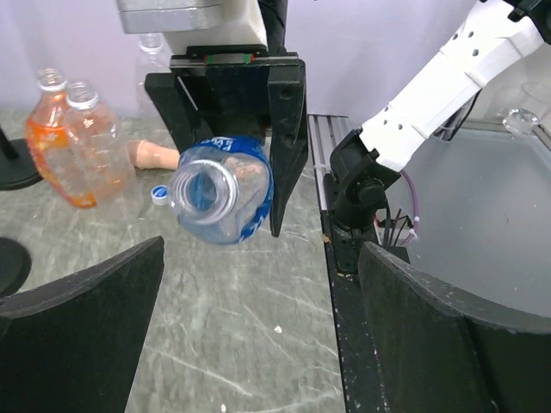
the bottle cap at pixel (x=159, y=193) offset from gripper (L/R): Left by 18cm
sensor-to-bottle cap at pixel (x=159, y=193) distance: 53cm
